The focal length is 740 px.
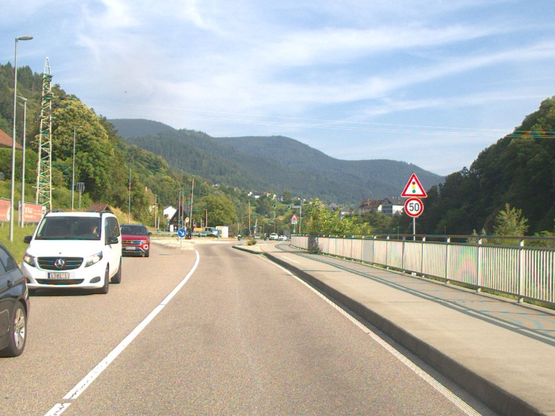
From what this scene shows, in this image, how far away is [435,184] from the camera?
920 inches

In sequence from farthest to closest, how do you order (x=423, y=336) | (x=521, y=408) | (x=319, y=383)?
(x=423, y=336)
(x=319, y=383)
(x=521, y=408)

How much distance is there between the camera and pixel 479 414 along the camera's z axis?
243 inches

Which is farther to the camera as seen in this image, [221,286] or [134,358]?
[221,286]

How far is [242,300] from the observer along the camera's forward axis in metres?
15.5

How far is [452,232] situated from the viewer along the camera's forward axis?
18527 millimetres

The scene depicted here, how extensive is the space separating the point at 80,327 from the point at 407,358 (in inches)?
200

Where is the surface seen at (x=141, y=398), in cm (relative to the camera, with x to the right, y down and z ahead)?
(-124, 164, 661)

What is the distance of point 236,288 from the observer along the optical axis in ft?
60.6

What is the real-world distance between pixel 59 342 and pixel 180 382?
299 cm

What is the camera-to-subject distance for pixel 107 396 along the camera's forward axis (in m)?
6.60

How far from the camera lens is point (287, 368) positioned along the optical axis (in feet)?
26.6

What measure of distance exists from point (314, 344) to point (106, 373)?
3130 millimetres

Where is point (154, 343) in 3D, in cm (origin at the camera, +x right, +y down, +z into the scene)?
(-162, 170, 959)

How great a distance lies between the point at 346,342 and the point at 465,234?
825 centimetres

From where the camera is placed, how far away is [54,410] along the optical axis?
6.00 m

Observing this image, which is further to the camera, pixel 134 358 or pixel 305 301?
pixel 305 301

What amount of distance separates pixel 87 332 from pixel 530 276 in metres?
8.08

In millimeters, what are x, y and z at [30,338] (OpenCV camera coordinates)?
(-3086, 1556, 9093)

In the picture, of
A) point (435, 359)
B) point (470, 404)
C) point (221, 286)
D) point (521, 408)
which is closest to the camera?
point (521, 408)

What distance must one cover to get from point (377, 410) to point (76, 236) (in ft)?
41.5

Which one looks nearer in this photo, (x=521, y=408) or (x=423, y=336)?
(x=521, y=408)

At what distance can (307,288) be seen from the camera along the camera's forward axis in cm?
1918
